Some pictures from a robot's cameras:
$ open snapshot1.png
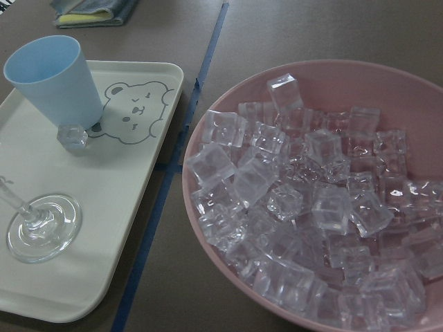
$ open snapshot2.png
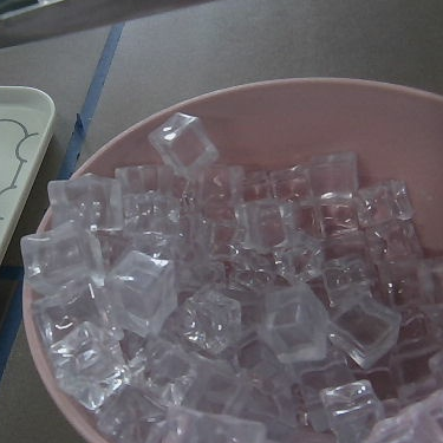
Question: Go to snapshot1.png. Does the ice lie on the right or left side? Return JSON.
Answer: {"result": "left"}

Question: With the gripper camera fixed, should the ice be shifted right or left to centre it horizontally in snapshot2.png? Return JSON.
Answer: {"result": "right"}

